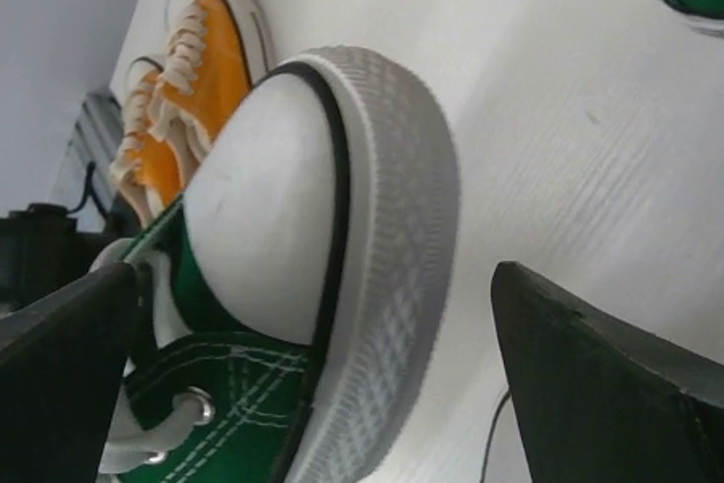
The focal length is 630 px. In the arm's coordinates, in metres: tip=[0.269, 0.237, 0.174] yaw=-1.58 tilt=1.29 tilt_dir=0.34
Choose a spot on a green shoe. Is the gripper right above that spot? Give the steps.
Green shoe: pixel (300, 260)
Going straight down, the gripper lands at: (313, 274)
Gap right in the picture ≈ 0.020 m, after correcting for the viewing angle (in raw pixels, the point is left of the landing spot)
Gap up in the picture ≈ -0.001 m
Picture right, in the arm's axes = (cos(yaw), sin(yaw)) = (cos(-1.58), sin(-1.58)) = (-0.009, -1.000)
Picture up, in the arm's axes = (-sin(yaw), cos(yaw)) = (1.000, -0.009)
Move = gap right · picture right + gap up · picture up = 0.020 · (-0.009, -1.000) + (-0.001) · (1.000, -0.009) = (-0.001, -0.020) m
Target = tip + move = (0.269, 0.237) + (-0.001, -0.020) = (0.268, 0.217) m
Distance to move = √((-0.001)² + (-0.020)²) = 0.02002 m
Lined up (within 0.02 m)? 0.02002 ≥ 0.02, so no
